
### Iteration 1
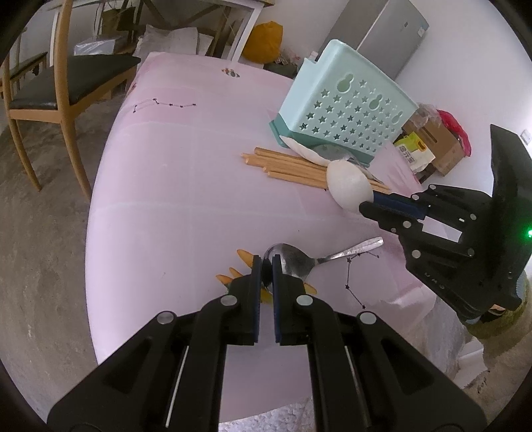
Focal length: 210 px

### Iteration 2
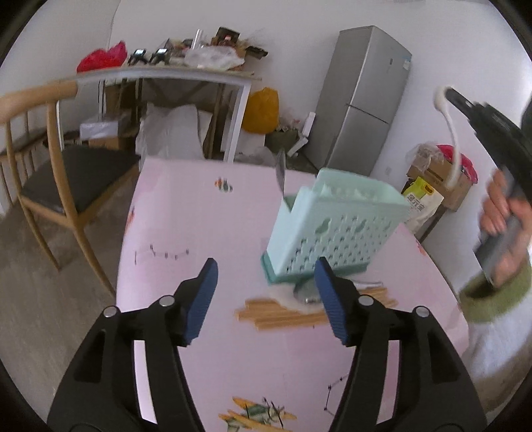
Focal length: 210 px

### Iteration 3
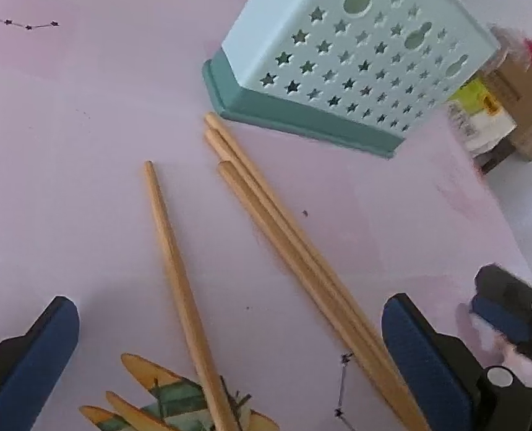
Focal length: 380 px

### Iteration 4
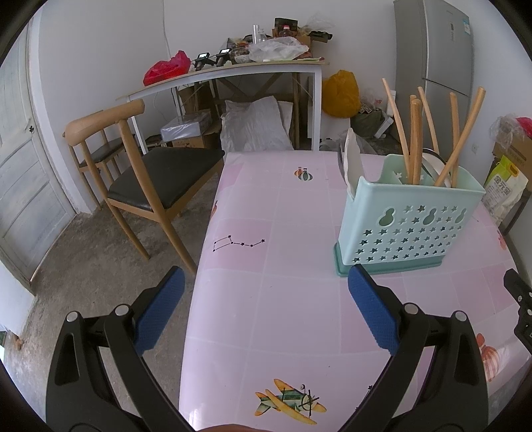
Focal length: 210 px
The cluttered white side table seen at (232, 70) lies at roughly 29.4 inches from the camera.
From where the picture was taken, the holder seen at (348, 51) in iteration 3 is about 8.1 inches away.
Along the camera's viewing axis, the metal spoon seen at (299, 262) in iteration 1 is 5.3 inches out.
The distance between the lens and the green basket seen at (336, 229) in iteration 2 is 8.5 inches.
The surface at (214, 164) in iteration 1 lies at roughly 6.8 inches from the camera.
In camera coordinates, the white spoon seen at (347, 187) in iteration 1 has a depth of 7.4 inches.
